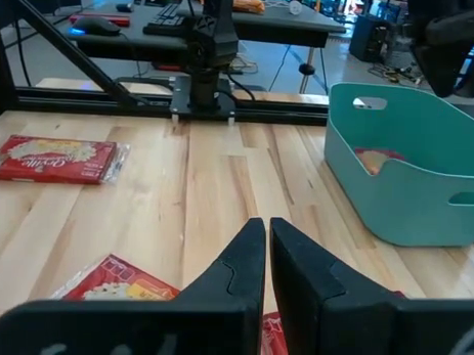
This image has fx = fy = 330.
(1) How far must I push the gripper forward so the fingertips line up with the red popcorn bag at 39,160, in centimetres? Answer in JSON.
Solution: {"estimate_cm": 33.5}
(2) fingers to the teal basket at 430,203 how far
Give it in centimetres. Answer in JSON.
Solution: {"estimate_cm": 31.6}
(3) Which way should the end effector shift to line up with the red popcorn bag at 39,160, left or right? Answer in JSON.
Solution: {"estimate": "left"}
